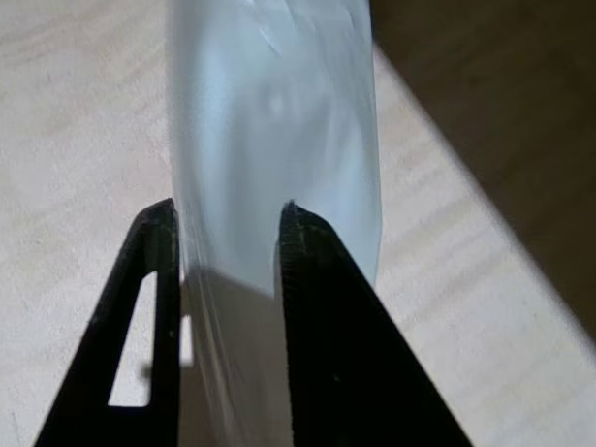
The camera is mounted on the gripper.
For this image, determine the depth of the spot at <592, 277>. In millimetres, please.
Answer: The camera is 212 millimetres from the spot at <592, 277>.
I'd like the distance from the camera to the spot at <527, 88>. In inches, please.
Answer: The spot at <527, 88> sits about 8.8 inches away.
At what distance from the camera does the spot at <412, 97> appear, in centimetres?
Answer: About 21.8 centimetres.
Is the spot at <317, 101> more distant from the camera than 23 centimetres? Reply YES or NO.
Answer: NO
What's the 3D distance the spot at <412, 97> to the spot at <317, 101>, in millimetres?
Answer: Straight line: 53 millimetres.
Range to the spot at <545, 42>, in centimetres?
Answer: Roughly 22.8 centimetres from the viewpoint.
